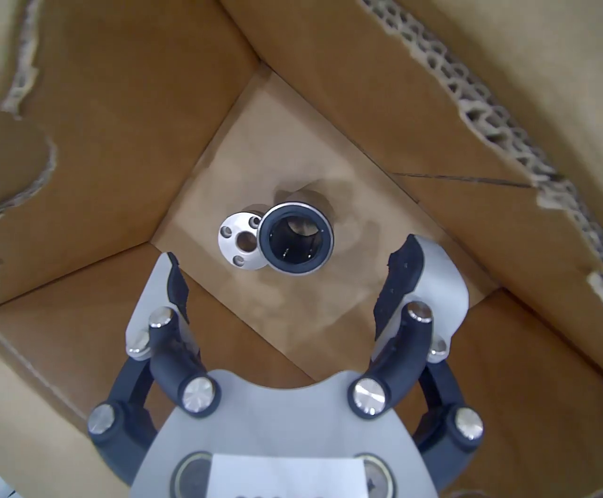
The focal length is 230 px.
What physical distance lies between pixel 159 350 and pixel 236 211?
165 mm

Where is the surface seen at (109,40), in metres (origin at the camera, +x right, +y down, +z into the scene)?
(-0.075, -0.084, 0.084)

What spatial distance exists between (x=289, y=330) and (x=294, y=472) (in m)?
0.22

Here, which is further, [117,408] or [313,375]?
[313,375]

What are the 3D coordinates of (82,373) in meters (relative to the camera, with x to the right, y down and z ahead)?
(-0.138, 0.087, 0.138)

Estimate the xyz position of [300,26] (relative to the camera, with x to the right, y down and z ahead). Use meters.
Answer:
(0.003, -0.077, 0.074)

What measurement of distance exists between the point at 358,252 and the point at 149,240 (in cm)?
22.8

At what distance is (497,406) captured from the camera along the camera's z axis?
13.4 centimetres

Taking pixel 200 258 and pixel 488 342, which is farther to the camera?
pixel 200 258

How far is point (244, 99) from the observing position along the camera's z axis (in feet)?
0.62

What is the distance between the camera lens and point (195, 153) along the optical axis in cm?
20.1

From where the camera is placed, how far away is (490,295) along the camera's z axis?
19.7cm

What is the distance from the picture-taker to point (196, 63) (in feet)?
0.42

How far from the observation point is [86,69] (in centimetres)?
8.5

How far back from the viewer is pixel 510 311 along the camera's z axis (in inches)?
6.73

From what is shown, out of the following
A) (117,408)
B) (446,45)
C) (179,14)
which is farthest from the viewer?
(179,14)

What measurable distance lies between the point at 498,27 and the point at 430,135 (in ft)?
0.14

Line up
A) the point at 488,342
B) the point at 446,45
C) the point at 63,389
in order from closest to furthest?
1. the point at 446,45
2. the point at 63,389
3. the point at 488,342

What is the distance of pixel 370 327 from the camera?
0.23 meters

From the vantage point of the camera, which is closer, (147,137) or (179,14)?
(179,14)

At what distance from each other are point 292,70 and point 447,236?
0.593 feet

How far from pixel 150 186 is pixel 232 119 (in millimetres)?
91

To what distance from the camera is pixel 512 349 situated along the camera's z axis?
15.1 cm
